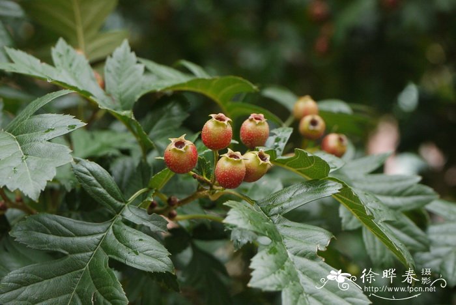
Operator: The unripe fruit at (181, 155) less wide than 3.3 centimeters?
Robot: yes
